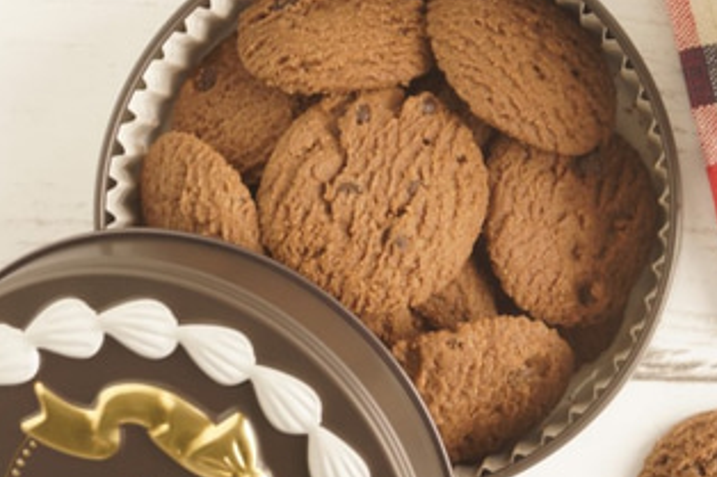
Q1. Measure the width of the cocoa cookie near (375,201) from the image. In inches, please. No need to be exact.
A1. Approximately 2 in

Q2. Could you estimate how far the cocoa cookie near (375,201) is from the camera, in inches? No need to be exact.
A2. Approximately 16 in

